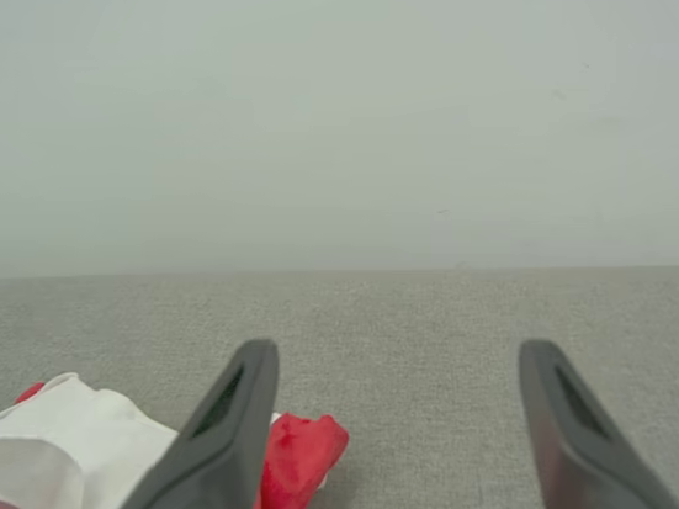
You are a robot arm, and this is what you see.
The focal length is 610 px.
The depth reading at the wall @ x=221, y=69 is 24 inches.
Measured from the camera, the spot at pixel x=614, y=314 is 16 inches away.
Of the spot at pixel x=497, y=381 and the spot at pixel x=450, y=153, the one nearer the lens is the spot at pixel x=497, y=381.
